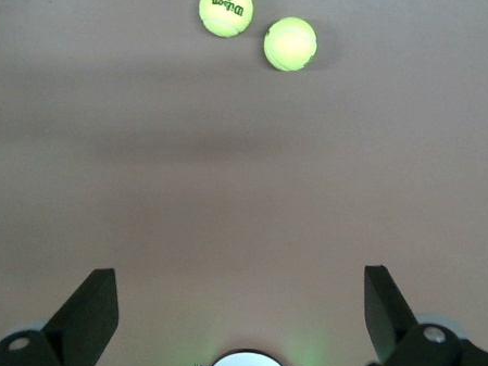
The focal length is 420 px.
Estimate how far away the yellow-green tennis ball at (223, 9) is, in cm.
52.3
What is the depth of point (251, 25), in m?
0.573
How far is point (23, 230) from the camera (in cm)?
67.7
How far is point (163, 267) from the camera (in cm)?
68.1
